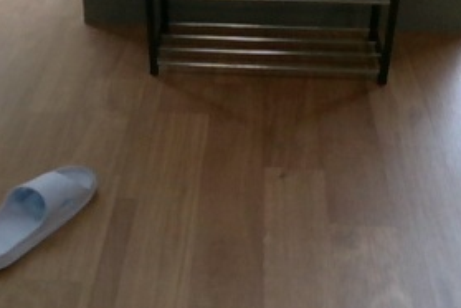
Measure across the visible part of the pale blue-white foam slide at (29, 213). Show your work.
True size ≈ 8.6 cm
Endpoints: (12, 191), (46, 236)
Size in pixels = √((46 − 12)² + (236 − 191)²) = 56 px
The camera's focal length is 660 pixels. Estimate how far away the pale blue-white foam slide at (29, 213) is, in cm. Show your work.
Distance = focal length × true size / size in pixels = 660 × 8.6 / 56 = 101.4 cm
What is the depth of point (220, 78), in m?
1.31
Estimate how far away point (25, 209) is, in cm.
96.9
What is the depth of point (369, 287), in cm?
88.2
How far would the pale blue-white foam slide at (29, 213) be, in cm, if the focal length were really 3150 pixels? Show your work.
Distance = focal length × true size / size in pixels = 3150 × 8.6 / 56 = 483.8 cm
